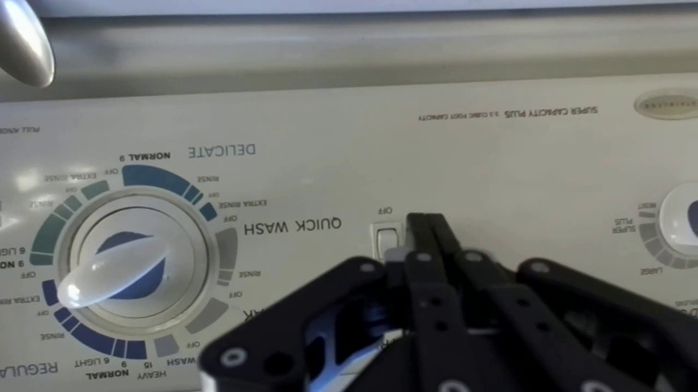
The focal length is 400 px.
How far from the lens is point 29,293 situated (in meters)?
0.186

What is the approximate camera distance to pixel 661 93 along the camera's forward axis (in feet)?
0.727

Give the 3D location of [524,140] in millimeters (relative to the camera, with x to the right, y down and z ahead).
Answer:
(91, -30, 211)

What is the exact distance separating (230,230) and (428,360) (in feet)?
0.461

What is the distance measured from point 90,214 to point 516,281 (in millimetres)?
187

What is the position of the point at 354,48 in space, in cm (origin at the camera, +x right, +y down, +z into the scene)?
(0.1, -8.2, 22.0)

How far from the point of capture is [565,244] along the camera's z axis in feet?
0.685

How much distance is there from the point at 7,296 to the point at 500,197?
0.241 metres

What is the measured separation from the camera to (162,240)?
0.555ft

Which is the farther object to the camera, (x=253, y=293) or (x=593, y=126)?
(x=593, y=126)

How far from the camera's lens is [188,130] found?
197 mm

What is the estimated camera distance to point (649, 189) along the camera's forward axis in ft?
0.704

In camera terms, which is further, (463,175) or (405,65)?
(405,65)

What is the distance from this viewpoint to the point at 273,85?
22.7 centimetres

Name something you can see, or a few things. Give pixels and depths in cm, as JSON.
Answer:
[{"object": "small white plastic rocker switch", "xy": [387, 239], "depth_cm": 19.9}]

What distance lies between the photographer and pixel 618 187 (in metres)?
0.214

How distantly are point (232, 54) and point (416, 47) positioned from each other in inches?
3.97
